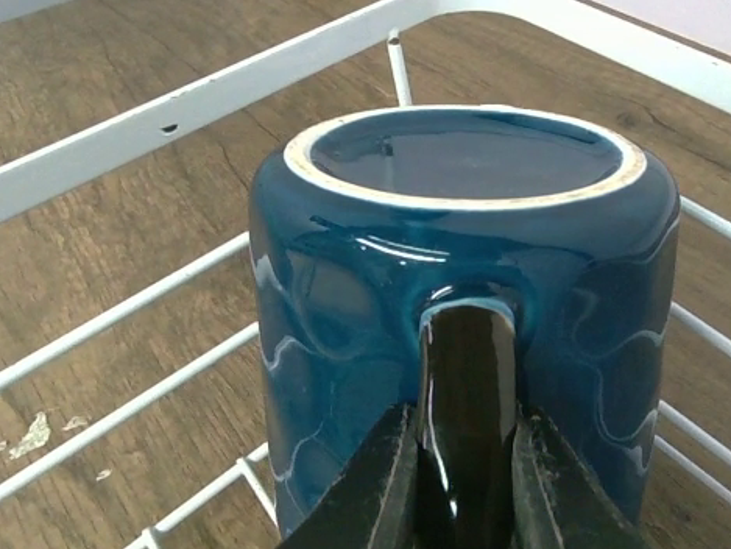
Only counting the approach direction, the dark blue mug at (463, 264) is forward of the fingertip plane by 0.5 centimetres.
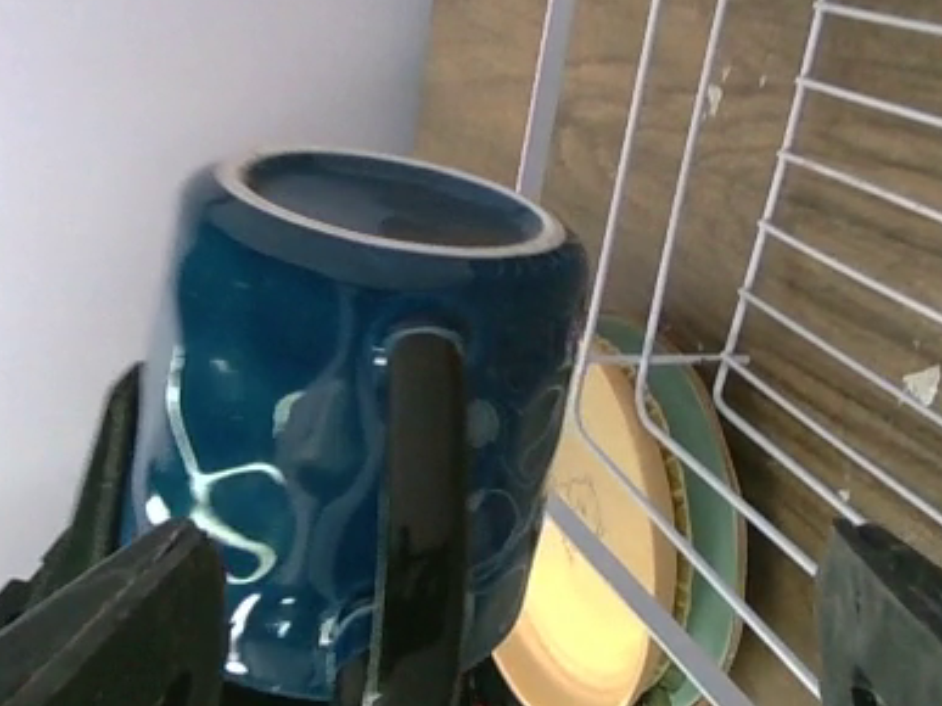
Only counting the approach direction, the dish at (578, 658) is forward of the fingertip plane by 26.0 centimetres.
